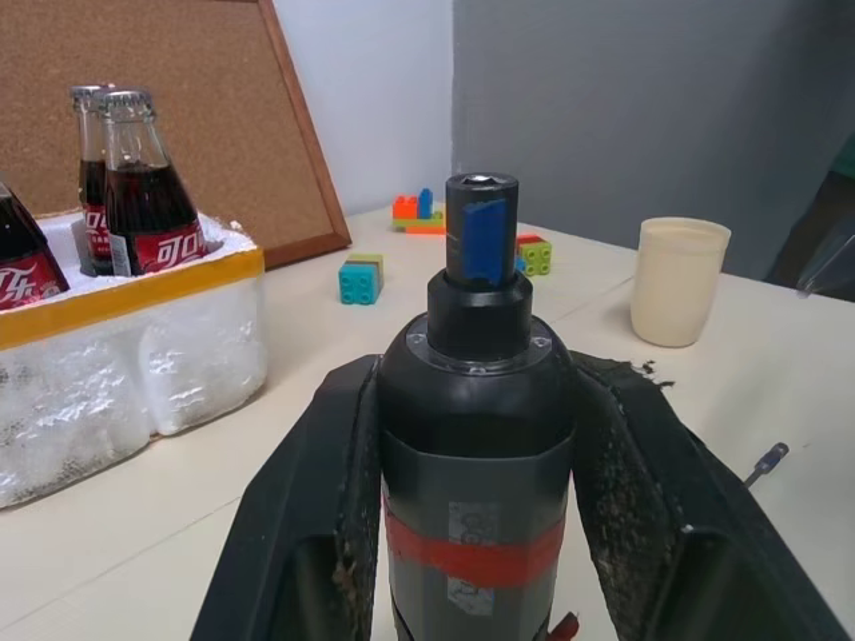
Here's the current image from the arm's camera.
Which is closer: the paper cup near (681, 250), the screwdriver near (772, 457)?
The screwdriver
